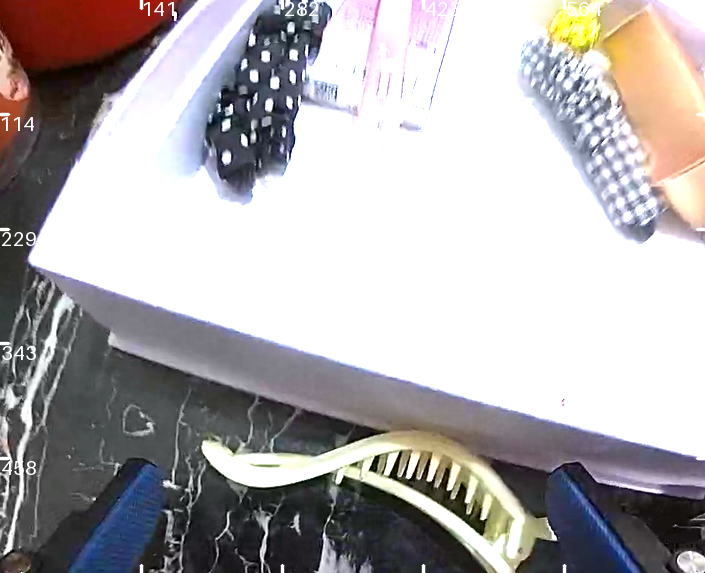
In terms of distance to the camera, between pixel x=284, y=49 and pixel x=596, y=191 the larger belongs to pixel x=596, y=191.
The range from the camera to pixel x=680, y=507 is 13 centimetres.
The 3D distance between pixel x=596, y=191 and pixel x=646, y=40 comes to 8 centimetres.
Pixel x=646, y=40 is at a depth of 16 centimetres.
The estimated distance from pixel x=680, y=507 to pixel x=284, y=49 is 22 centimetres.
